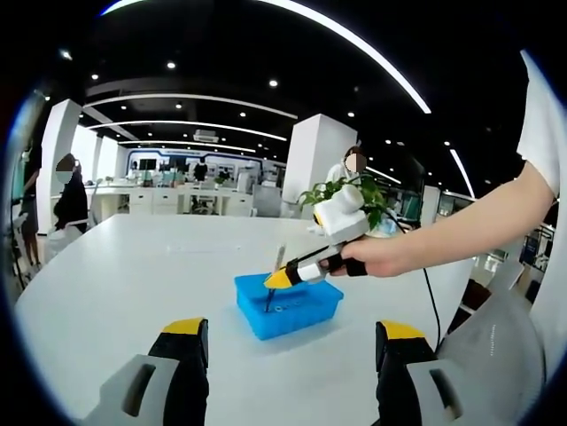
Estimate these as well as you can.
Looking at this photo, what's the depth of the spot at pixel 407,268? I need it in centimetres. About 22.7 centimetres
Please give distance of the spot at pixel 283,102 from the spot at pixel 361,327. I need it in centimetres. About 384.3 centimetres
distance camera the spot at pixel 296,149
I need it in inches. About 143.7 inches
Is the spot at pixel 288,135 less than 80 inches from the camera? Nope
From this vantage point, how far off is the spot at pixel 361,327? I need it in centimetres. About 30.0 centimetres
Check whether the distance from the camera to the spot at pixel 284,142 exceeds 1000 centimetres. Nope
